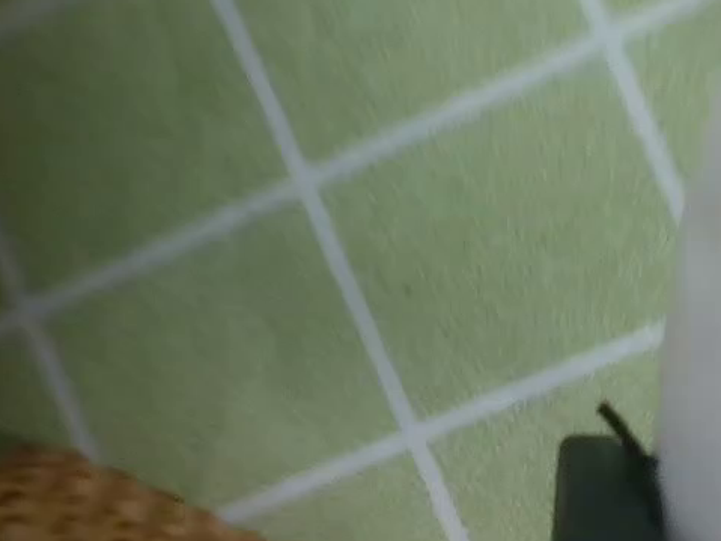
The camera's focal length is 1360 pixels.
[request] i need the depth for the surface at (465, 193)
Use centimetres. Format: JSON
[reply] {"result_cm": 18.2}
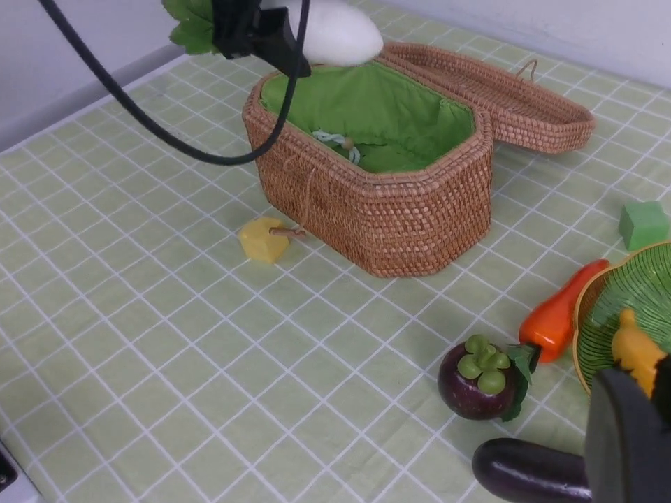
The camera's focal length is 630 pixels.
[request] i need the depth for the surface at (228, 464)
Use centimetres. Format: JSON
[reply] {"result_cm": 52.5}
